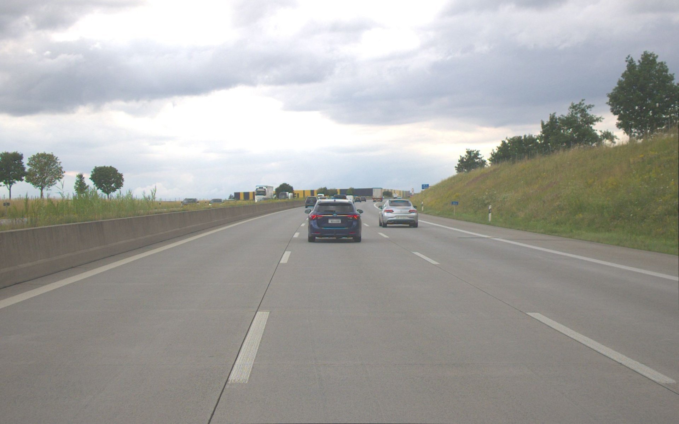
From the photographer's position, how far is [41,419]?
8.18 meters

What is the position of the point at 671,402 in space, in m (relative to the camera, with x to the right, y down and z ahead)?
(2.47, 1.44, 8.97)

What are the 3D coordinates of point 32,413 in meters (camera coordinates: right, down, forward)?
(-2.12, 1.42, 8.42)

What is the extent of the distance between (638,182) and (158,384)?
57987 mm

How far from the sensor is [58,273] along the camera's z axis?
23340 millimetres

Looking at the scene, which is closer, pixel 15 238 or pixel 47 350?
pixel 47 350

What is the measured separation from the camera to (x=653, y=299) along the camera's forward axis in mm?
17855

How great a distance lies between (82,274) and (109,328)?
936 centimetres

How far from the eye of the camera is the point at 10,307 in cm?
1627

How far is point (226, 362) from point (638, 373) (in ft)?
12.0

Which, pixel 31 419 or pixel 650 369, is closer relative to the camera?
pixel 31 419

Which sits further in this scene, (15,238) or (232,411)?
(15,238)

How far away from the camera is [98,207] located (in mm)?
31508

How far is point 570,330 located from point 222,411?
20.3 ft

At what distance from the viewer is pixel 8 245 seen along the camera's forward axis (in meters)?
20.0

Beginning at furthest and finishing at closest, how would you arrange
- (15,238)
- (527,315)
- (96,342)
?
(15,238) → (527,315) → (96,342)

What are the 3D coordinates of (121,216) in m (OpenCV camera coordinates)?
(-5.88, 0.22, 33.07)

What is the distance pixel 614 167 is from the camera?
257 feet

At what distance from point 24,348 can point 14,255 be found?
8685 mm

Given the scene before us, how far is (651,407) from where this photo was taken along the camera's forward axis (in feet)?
28.7

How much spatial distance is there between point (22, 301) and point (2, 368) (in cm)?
666

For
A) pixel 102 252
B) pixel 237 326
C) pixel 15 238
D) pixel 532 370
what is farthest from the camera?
pixel 102 252

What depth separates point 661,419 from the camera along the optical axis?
827 centimetres
